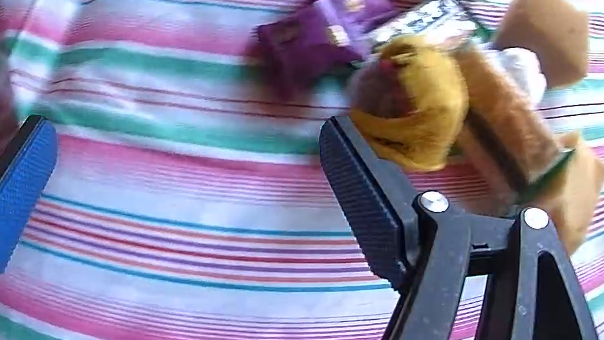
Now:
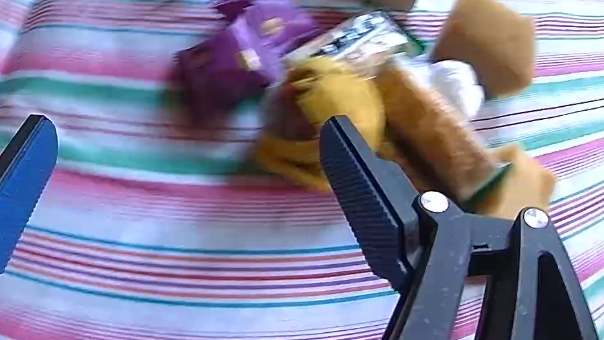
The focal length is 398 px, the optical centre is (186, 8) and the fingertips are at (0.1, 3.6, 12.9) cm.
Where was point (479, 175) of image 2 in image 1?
[545, 159]
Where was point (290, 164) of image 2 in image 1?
[379, 142]
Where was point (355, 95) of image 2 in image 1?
[446, 73]
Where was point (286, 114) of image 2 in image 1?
[381, 91]
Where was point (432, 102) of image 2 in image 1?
[507, 85]
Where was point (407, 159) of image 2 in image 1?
[481, 141]
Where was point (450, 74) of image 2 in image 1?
[518, 60]
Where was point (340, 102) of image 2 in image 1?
[436, 79]
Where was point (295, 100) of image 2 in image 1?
[394, 75]
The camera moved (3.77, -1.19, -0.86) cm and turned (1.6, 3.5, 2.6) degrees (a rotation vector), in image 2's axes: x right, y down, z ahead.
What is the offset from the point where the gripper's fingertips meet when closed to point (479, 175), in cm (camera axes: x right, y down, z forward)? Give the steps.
Match in image 1: (545, 159)
Lens distortion: too large to triangulate
Depth by eye: about 16.3 cm
Right of the camera: about 16.4 cm
Down from the camera: about 9.3 cm
Offset = (right, down, depth) - fingertips = (16.4, 9.3, 16.3) - (0.1, 3.6, 12.9) = (16.3, 5.7, 3.4) cm
Between the fingers? no
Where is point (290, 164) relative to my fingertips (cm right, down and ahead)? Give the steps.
Match in image 1: (379, 142)
Lens distortion: too large to triangulate
Depth by eye: about 19.5 cm
Right of the camera: about 5.5 cm
Down from the camera: about 8.3 cm
Offset = (right, down, depth) - fingertips = (5.5, 8.3, 19.5) - (0.1, 3.6, 12.9) = (5.4, 4.7, 6.6) cm
Between the fingers? no
